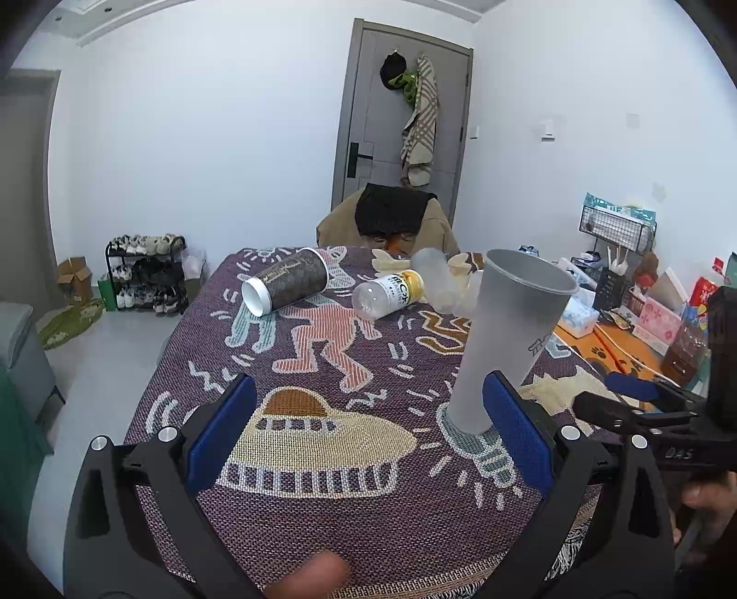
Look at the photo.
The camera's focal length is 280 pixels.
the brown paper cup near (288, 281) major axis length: 15.5 centimetres.
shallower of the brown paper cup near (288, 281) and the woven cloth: The woven cloth.
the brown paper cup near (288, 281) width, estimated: 7.3 centimetres.
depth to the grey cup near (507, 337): 19.7 centimetres.
